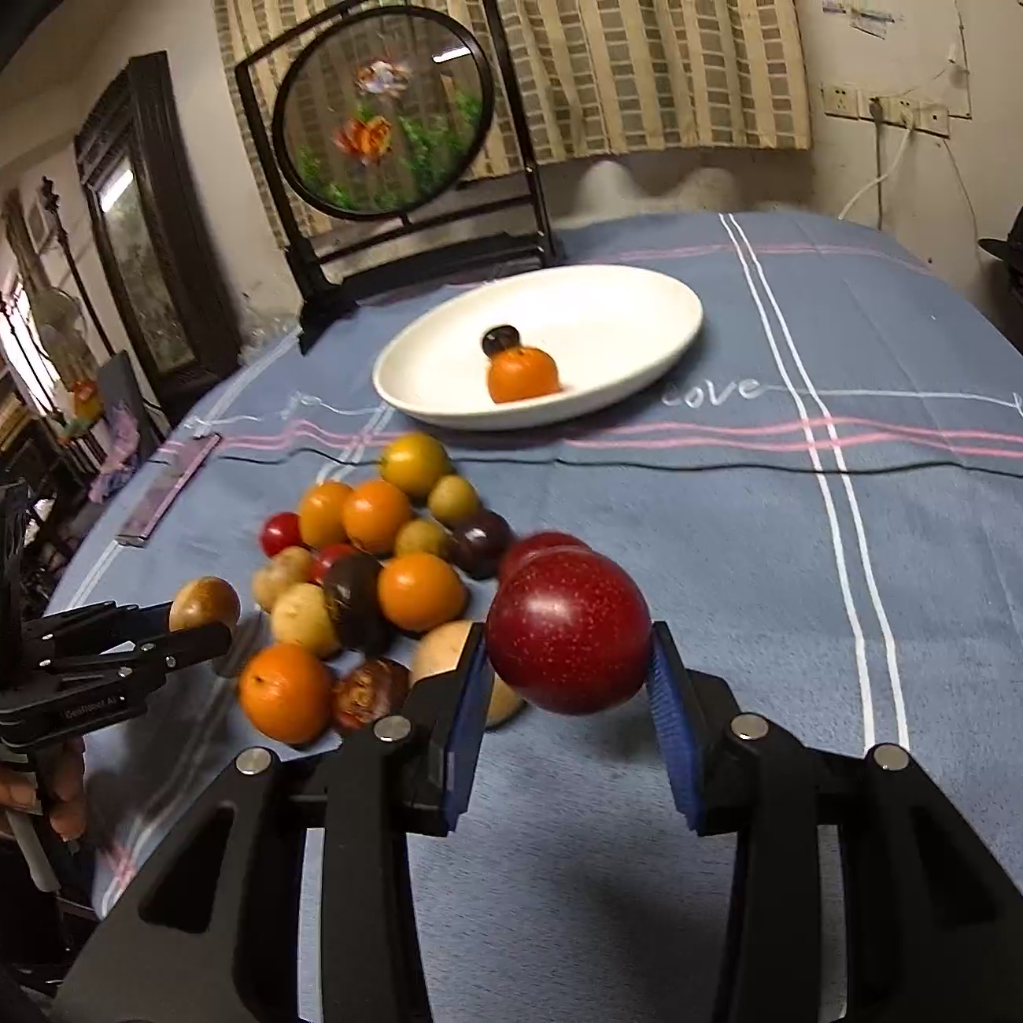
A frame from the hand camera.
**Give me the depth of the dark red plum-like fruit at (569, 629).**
It's about 3.8 inches away.

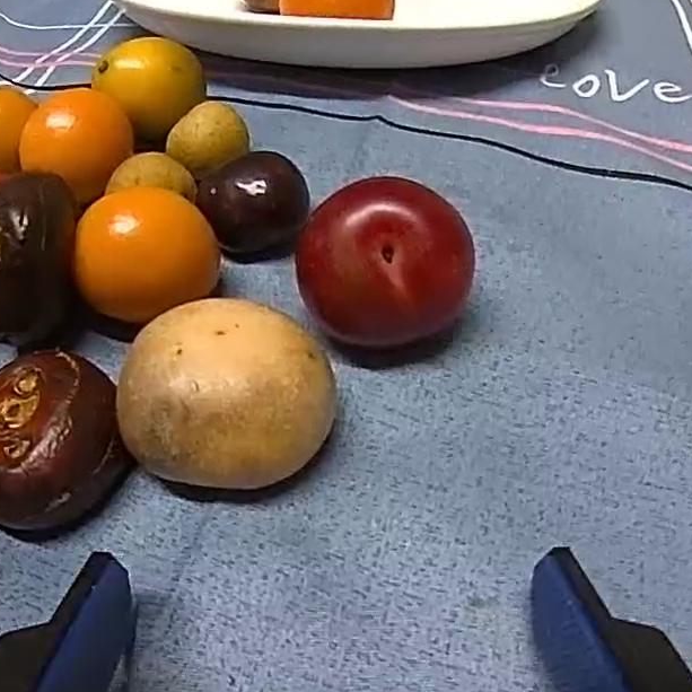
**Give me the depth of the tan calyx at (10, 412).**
It's about 5.3 inches away.

